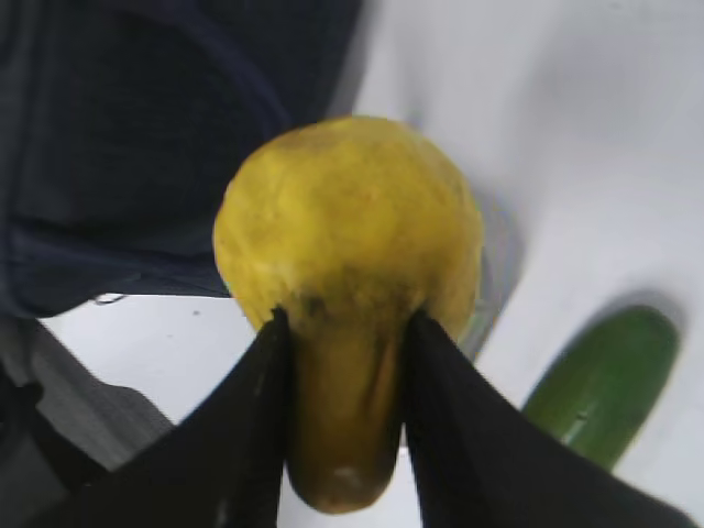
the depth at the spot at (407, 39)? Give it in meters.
Looks like 0.339 m.

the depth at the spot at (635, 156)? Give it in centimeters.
I'd estimate 27.5 cm.

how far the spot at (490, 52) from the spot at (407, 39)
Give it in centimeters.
Roughly 5.5 cm in a straight line.

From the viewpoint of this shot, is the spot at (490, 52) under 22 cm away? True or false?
false

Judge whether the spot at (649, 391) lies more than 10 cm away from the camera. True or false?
true

